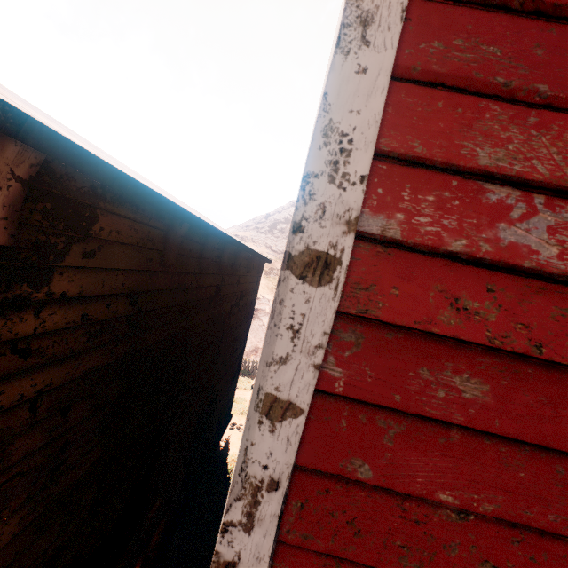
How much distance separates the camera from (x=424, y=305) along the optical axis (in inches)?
29.0

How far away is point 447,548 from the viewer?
748 mm

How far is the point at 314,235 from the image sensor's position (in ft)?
2.38

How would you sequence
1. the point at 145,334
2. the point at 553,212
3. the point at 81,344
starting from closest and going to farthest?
the point at 553,212 < the point at 81,344 < the point at 145,334

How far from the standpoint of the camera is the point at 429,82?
735 millimetres

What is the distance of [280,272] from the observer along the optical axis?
761 millimetres

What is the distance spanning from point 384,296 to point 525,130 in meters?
0.55

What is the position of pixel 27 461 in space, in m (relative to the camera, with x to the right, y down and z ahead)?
(-1.70, 1.17, 1.88)

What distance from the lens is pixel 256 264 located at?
354 inches

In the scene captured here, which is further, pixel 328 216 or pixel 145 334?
pixel 145 334

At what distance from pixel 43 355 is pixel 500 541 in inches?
92.6

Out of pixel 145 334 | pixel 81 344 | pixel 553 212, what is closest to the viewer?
pixel 553 212

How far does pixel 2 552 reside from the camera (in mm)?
1845

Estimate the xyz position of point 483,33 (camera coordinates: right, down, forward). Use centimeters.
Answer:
(51, -64, 72)

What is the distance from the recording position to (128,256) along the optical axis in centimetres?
243

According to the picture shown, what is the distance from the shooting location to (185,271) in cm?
365

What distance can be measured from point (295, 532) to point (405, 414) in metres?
0.44

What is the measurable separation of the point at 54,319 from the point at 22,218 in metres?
0.67

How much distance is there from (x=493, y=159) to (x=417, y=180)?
186mm

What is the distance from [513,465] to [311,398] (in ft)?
1.79

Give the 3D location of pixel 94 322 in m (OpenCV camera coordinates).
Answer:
(-1.46, 0.30, 2.20)

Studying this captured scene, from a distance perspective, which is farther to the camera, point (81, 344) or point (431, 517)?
point (81, 344)
